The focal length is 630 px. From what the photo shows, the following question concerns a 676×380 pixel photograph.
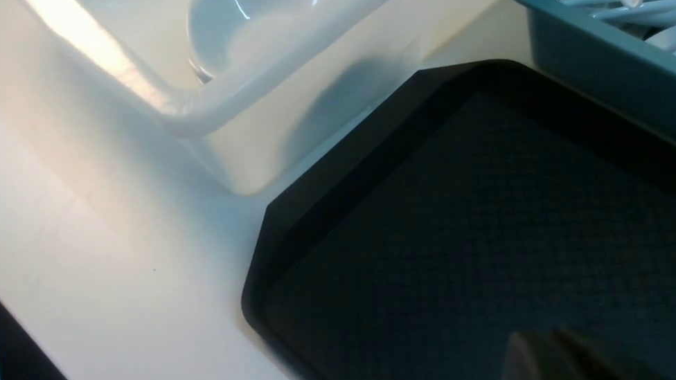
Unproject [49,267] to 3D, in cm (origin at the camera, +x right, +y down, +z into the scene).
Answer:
(-22.3, 6.0, 48.0)

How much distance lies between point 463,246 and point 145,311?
0.236m

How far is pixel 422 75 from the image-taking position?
0.521m

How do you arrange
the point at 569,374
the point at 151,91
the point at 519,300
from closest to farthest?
the point at 569,374 < the point at 151,91 < the point at 519,300

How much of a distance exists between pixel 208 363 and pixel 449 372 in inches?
6.39

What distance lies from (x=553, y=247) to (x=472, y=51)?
7.75 inches

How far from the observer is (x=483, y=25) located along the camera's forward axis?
0.571 m

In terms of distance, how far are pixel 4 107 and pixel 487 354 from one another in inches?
18.66

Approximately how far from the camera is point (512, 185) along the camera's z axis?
47.8cm

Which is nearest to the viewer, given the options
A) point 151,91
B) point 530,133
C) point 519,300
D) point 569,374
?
point 569,374

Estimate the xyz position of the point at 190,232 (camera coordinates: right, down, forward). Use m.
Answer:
(-0.114, 0.033, 0.484)

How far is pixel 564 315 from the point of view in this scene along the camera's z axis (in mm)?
421

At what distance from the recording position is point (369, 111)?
1.708ft

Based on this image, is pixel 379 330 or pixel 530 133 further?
pixel 530 133

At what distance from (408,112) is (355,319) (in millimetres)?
169

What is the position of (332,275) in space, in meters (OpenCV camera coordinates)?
(-0.004, 0.062, 0.451)

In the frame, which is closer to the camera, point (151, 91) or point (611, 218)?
point (151, 91)

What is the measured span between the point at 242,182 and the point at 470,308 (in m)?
0.190

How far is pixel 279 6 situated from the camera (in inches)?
20.97

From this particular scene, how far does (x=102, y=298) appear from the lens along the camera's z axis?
46.1cm

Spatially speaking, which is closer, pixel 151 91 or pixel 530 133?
pixel 151 91

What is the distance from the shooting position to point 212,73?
0.492 meters

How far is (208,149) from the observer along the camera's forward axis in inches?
16.54
